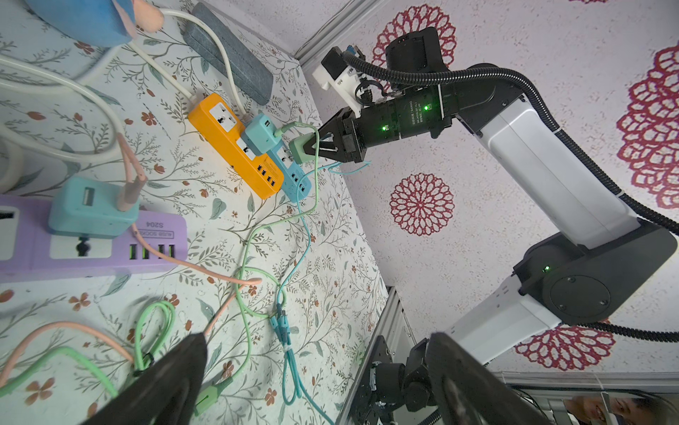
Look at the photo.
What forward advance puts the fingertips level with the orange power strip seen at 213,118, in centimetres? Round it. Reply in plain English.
To be level with the orange power strip seen at 213,118, the gripper must still advance 27 cm.
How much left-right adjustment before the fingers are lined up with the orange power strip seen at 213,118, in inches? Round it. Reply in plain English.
The horizontal offset in the image from the tool tip to the orange power strip seen at 213,118 is 6 in left.
